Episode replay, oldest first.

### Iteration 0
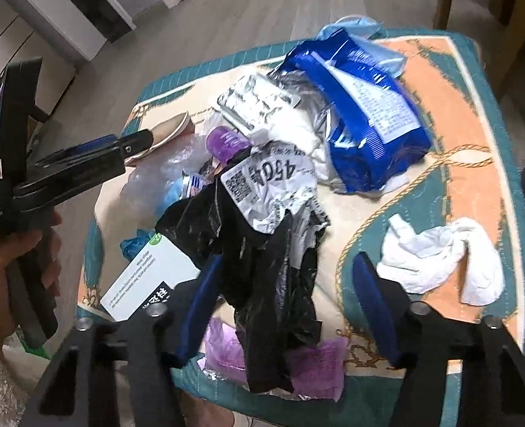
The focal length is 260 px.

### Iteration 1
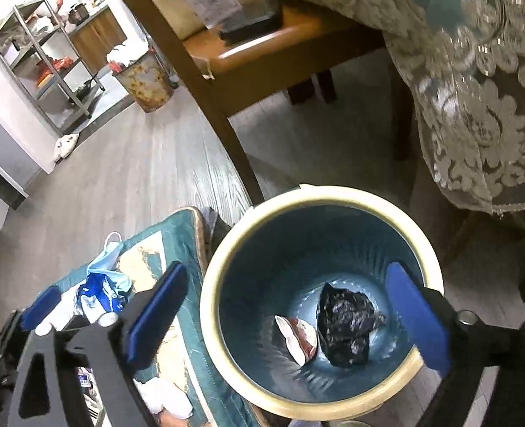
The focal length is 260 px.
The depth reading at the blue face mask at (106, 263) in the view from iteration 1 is 15.4 in.
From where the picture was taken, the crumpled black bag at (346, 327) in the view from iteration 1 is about 15.9 in away.
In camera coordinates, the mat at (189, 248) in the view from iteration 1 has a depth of 15.6 in.
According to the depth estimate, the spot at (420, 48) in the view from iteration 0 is 8.1 in from the camera.
